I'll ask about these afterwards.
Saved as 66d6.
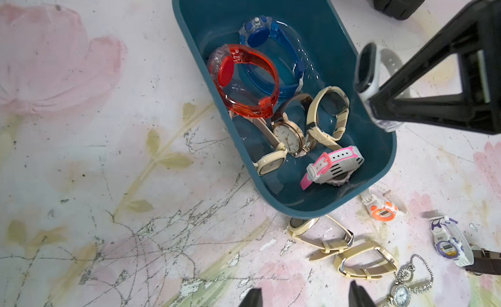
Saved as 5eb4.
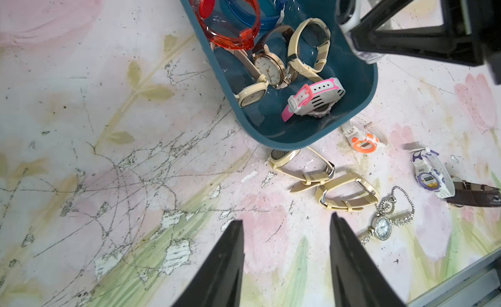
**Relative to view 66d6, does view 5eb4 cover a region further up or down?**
down

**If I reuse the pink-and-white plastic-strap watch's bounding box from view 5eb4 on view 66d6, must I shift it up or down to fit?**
down

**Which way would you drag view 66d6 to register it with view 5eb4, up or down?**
up

